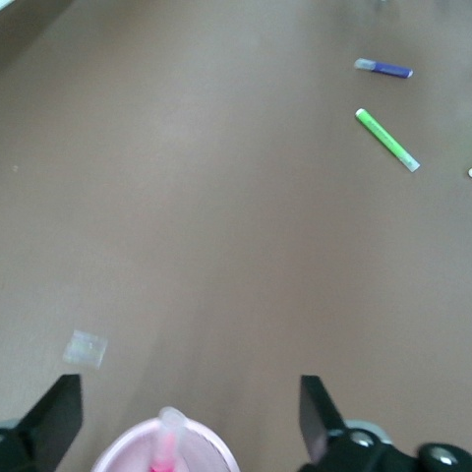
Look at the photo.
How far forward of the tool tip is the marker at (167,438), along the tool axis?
9.0 centimeters.
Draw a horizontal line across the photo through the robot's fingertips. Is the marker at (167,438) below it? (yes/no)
Yes.
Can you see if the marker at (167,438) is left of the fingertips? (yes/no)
Yes.
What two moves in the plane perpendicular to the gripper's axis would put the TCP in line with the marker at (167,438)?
Left by 2.3 centimeters, down by 8.2 centimeters.
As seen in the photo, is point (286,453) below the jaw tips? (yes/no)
Yes.
